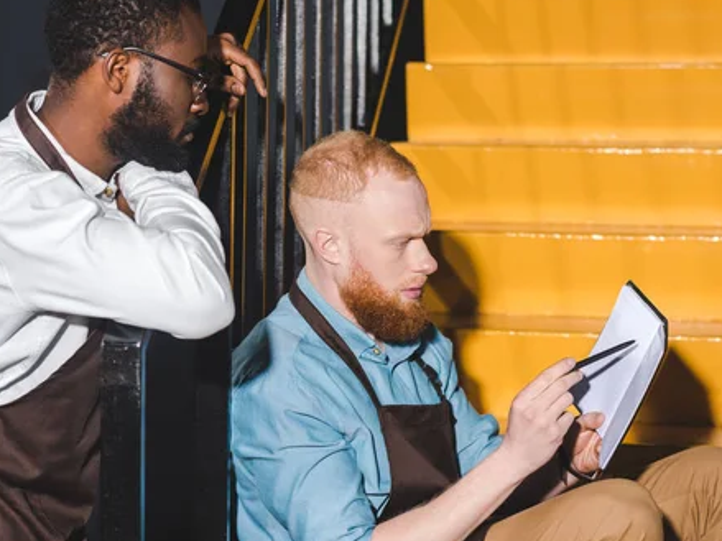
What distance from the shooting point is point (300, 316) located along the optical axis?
2178 mm

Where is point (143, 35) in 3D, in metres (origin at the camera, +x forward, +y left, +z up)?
(1.94, 0.30, 0.33)

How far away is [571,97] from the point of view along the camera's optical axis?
11.2ft

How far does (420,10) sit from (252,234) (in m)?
0.96

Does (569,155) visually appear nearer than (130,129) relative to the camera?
No

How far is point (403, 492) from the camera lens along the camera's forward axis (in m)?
2.11

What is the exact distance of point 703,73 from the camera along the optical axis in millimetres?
3365

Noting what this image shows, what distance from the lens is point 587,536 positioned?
1.98 metres

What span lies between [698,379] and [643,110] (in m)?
0.79

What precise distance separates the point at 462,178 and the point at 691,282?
594 millimetres

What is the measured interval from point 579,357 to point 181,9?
52.2 inches

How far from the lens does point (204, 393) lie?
2124 millimetres

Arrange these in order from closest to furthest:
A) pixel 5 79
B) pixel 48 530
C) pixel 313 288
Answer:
pixel 48 530, pixel 313 288, pixel 5 79

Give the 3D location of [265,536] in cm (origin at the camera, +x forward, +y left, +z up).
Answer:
(214, 15, -41)

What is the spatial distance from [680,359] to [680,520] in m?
0.69

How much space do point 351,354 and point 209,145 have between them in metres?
0.40

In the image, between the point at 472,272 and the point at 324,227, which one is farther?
the point at 472,272

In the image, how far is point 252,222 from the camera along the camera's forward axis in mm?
3519

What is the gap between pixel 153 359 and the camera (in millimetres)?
1856

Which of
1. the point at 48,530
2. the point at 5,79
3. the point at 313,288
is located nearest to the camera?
the point at 48,530

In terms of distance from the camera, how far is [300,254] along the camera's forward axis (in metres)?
3.01

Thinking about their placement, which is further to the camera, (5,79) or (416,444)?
(5,79)

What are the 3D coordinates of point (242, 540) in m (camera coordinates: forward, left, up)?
(2.16, 0.18, -0.42)
